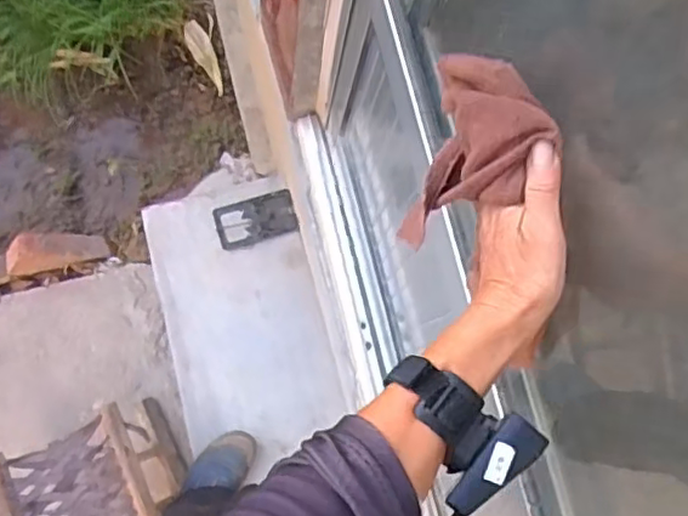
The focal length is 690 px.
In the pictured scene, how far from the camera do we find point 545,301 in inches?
17.17

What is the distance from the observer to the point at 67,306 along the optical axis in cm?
144.8

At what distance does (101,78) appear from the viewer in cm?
154.6

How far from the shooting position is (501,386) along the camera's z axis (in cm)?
64.8

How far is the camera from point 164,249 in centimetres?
134.6

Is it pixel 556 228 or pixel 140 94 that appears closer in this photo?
pixel 556 228

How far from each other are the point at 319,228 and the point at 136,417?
1.883 ft

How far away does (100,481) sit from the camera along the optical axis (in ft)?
3.710

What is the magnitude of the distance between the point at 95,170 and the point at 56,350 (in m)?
0.412

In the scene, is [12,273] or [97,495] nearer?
[97,495]

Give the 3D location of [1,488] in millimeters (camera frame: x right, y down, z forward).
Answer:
(-574, 387, 1105)

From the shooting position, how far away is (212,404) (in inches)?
51.36

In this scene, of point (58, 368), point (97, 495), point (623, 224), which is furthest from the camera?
point (623, 224)

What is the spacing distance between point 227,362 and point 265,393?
9.5 centimetres

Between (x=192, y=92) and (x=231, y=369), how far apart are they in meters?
0.671

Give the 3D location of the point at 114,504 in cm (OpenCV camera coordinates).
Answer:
(-38.7, 41.6, 112.9)

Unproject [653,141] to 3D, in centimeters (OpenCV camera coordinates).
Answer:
(77.0, -29.0, 183.4)

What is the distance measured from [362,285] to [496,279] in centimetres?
74.4

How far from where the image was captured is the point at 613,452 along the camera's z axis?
1313 millimetres

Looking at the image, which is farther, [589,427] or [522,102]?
[589,427]

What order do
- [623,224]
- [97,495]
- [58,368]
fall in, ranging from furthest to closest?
[623,224] → [58,368] → [97,495]

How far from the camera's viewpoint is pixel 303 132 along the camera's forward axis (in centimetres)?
122.2

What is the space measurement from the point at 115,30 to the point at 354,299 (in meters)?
0.812
